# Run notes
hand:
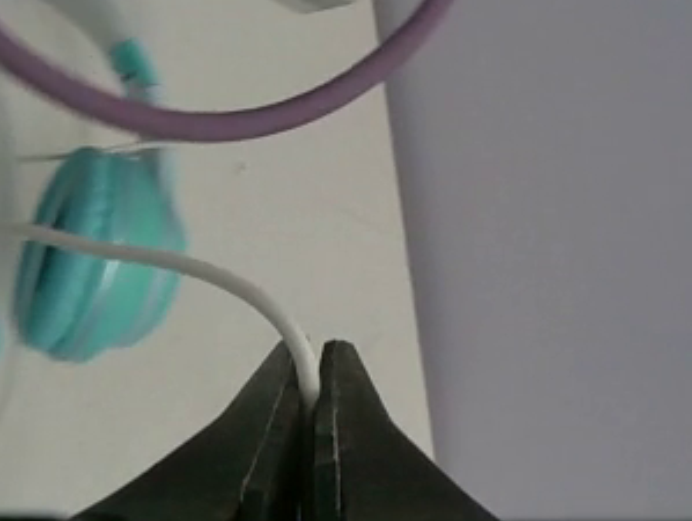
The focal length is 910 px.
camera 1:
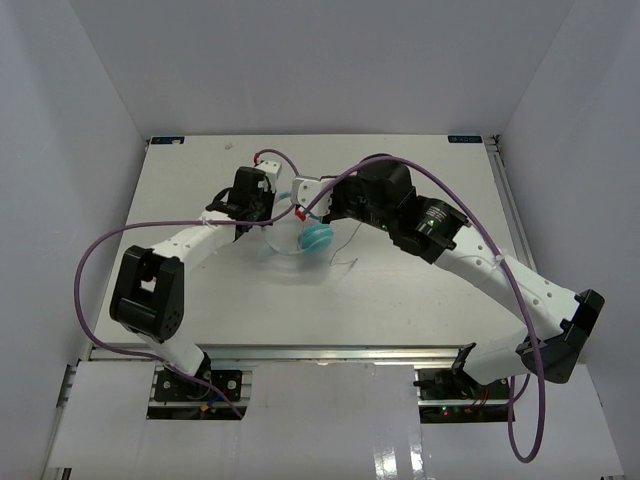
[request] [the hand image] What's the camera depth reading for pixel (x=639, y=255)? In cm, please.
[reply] 63.2
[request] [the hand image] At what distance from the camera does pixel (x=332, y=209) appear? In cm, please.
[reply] 66.1
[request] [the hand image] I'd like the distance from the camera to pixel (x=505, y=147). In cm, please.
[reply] 69.3
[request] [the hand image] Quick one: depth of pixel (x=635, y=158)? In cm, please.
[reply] 62.7
